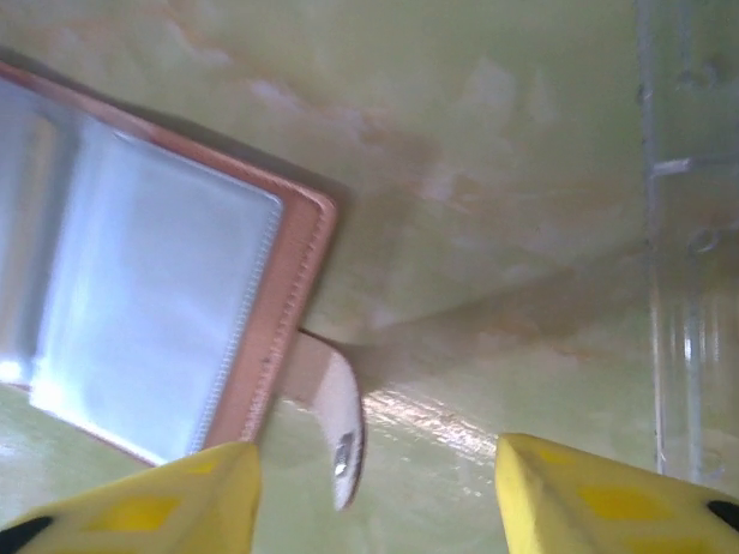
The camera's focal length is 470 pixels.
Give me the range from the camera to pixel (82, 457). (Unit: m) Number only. 0.168
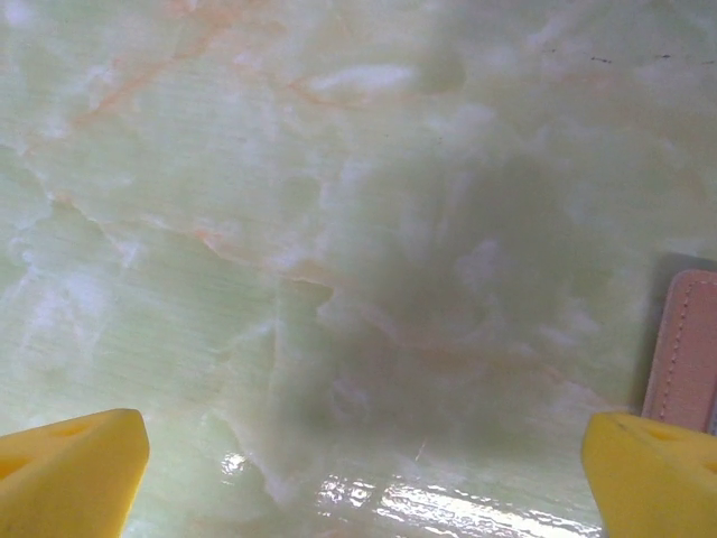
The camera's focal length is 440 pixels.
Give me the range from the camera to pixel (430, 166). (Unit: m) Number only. 0.125
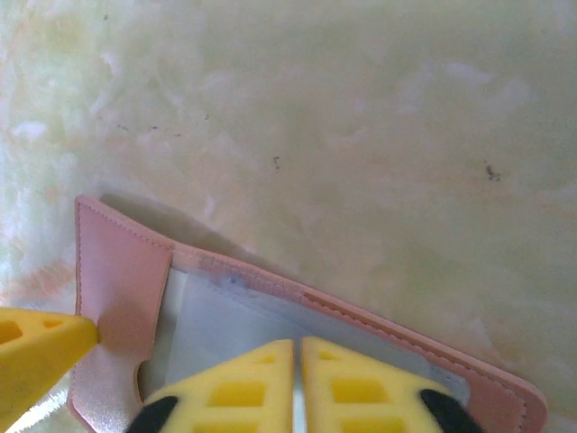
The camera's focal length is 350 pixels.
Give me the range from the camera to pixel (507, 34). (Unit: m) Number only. 0.070
